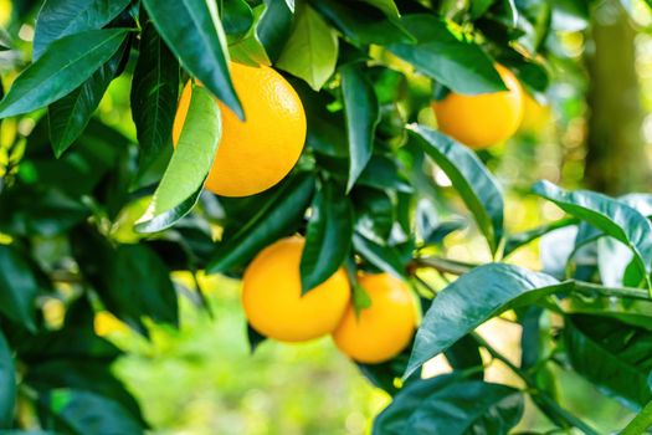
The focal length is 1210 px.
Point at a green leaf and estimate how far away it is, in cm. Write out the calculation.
Position in the image: (476, 306)
Opposite edges: (405, 374), (544, 274)
Span in the image = √((544 − 405)² + (374 − 274)²) = 171 px
True span ≈ 9.9 cm
Distance = focal length × true span ÷ span in the image = 1210 × 9.9 ÷ 171 = 70.1 cm
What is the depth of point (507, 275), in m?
0.726
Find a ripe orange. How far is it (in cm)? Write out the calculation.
Position in the image: (253, 136)
Opposite edges: (235, 195), (271, 68)
Span in the image = √((271 − 235)² + (195 − 68)²) = 132 px
True span ≈ 7.5 cm
Distance = focal length × true span ÷ span in the image = 1210 × 7.5 ÷ 132 = 68.8 cm
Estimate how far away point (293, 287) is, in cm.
87.5
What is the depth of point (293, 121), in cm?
70.7
